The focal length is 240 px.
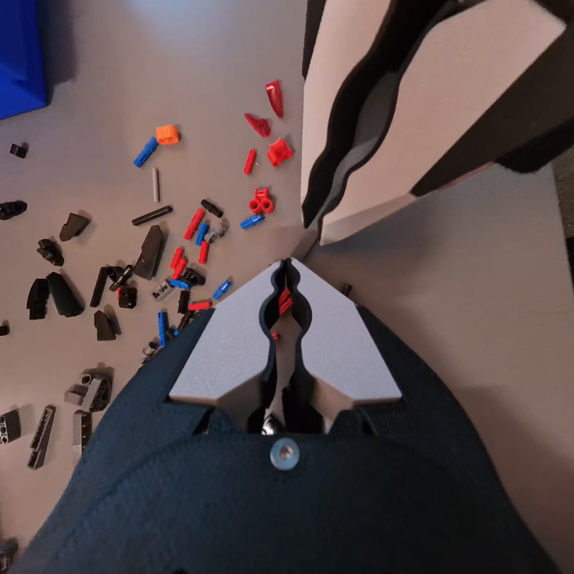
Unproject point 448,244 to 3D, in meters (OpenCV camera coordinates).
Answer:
(0.095, -0.025, 0.141)

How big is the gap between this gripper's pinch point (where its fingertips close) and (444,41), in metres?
0.110

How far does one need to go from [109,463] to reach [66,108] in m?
0.261

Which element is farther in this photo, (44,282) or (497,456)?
(44,282)

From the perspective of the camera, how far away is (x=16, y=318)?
0.197 meters

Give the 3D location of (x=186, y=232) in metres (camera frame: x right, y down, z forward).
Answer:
(-0.068, -0.037, 0.165)

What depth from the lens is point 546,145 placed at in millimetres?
63

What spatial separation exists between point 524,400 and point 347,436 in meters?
0.149

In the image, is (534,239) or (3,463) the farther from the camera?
(3,463)

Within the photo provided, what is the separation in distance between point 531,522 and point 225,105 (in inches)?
12.33

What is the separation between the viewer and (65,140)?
0.189m

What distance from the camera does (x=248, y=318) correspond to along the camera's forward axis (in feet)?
0.295

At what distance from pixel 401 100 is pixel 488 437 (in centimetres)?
17.6

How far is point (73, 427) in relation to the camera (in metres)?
0.179

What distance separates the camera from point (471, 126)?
6.0 cm

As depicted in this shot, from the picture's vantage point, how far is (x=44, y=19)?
19.2 cm

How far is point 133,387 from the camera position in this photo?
6.6 cm

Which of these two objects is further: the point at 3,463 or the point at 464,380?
the point at 3,463

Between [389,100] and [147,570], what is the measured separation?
0.514 feet

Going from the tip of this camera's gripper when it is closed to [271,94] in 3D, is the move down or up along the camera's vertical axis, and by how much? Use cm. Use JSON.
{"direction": "up", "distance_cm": 10.8}

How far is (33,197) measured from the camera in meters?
0.194

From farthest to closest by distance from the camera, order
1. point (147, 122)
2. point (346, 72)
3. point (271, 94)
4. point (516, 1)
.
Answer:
point (147, 122) > point (271, 94) > point (346, 72) > point (516, 1)

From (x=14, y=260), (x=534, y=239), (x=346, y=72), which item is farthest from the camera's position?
(x=14, y=260)

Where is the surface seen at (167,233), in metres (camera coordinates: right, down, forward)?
(-0.086, -0.038, 0.174)

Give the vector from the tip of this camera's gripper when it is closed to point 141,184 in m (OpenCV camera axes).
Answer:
(-0.107, -0.060, 0.026)

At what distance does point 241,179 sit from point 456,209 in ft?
0.443

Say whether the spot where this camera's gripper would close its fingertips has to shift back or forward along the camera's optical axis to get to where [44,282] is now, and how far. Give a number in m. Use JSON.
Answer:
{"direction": "forward", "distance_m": 0.036}
